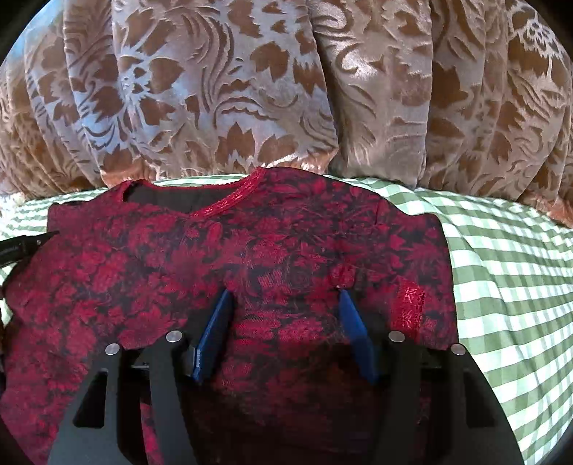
Seen from the camera, pixel x=293, y=58 lies at a depth of 0.163 m.
Relative to the camera, pixel x=367, y=213 sits at a depth of 0.150 m.
In this image, the depth of pixel x=319, y=179 is roughly 0.178 m.
Taking depth into account, pixel x=367, y=213 and pixel x=217, y=60 are 0.230 m apart.
Pixel x=319, y=179 and pixel x=181, y=134 sit about 0.198 m from each other.
Between pixel x=181, y=134 and pixel x=217, y=60, the lens is nearest to pixel x=217, y=60.
